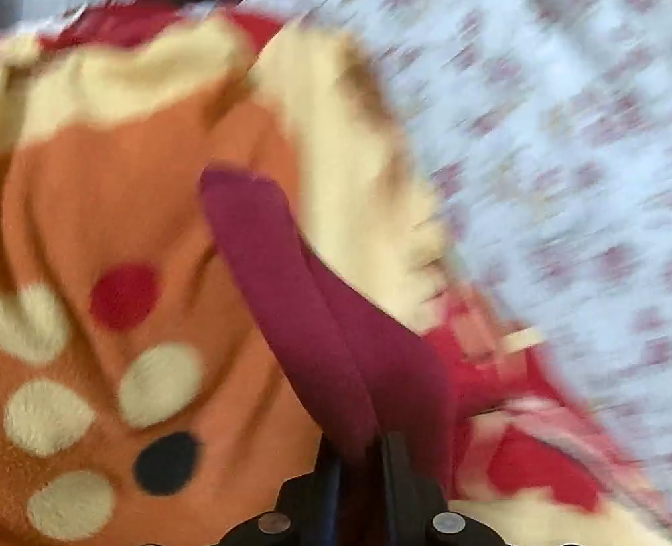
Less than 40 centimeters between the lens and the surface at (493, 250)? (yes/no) yes
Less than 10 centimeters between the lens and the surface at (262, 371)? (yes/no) no
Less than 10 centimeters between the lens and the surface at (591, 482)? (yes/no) no
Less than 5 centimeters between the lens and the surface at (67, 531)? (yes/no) no
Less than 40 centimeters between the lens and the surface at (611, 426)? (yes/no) yes
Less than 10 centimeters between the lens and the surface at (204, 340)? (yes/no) no
